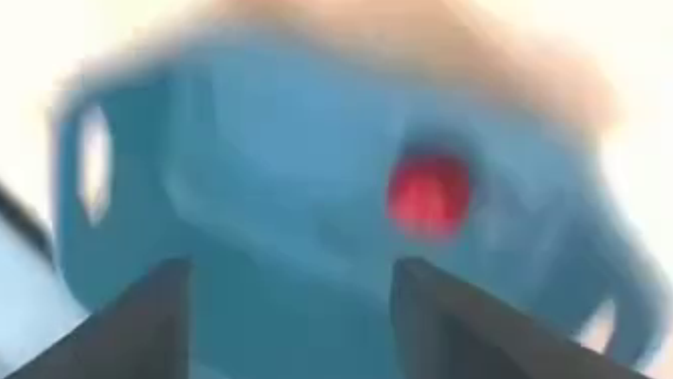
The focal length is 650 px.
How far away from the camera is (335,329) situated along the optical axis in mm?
232

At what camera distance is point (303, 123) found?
0.701ft

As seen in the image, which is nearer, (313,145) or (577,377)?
(577,377)

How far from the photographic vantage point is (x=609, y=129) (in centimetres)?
19.2

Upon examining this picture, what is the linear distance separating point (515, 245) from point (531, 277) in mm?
12

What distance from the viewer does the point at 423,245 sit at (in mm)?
226

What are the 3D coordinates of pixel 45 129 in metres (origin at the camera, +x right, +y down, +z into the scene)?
(-0.118, -0.024, 0.248)

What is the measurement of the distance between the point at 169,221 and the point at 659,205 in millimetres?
155

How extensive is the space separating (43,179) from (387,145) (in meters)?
0.152

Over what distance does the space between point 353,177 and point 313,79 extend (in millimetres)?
36

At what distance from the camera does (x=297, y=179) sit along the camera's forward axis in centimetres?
22.6

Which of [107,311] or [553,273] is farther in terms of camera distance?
[553,273]

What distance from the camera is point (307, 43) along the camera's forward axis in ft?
0.655

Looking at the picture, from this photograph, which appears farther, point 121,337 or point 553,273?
point 553,273

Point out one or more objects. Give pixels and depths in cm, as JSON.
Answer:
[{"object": "tub", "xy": [345, 263], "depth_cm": 24.0}]

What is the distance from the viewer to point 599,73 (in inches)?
7.24

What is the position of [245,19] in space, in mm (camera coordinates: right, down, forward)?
(-29, -53, 200)

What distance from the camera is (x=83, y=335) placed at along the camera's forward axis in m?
0.072
